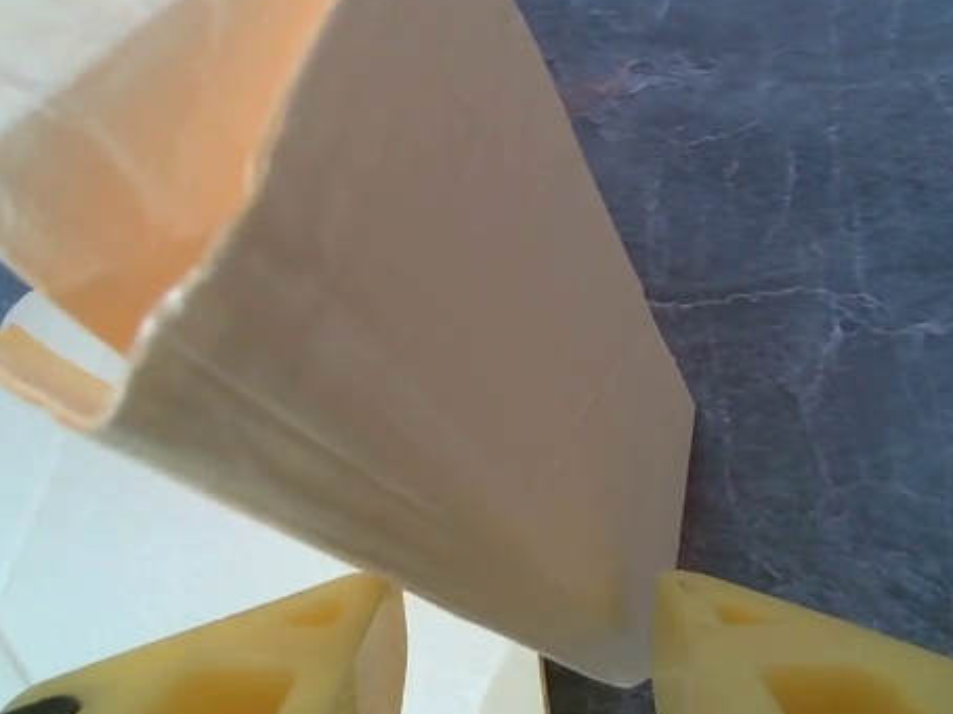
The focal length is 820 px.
> What about the paper box located at (x=97, y=555), within 30 cm of the jaw tips?
Yes.
